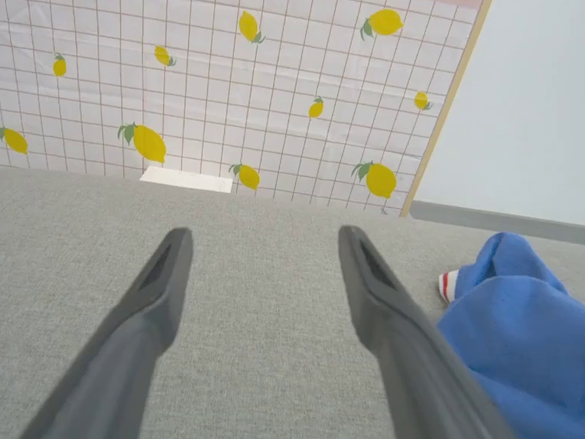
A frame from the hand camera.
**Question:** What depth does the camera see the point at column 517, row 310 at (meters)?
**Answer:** 0.210 meters

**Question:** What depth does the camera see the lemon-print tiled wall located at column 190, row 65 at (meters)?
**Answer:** 0.714 meters

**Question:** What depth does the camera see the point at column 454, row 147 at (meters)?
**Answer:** 1.026 meters

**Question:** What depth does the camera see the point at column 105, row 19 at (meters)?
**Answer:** 0.659 meters

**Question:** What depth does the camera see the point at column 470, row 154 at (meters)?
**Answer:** 1.039 meters

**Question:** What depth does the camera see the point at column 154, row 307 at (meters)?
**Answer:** 0.081 meters

